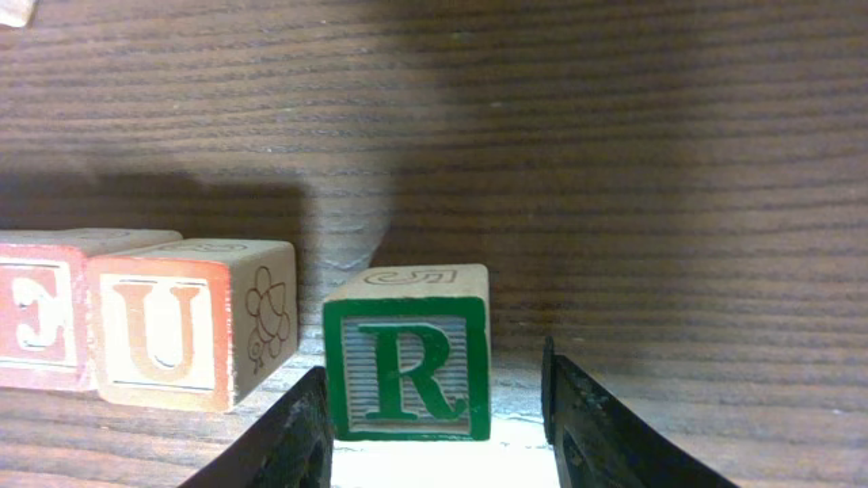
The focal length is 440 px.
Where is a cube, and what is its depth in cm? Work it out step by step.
Location: (404, 316)
Opposite edges: (327, 357), (488, 351)
Span in pixels = √((488 - 327)² + (357 - 351)²) = 161 px
Actual span ≈ 2.9 cm
Depth = focal length × actual span / span in pixels = 440 × 2.9 / 161 = 7.9 cm
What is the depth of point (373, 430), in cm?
8.0
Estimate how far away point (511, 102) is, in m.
0.10
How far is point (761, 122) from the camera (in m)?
0.09
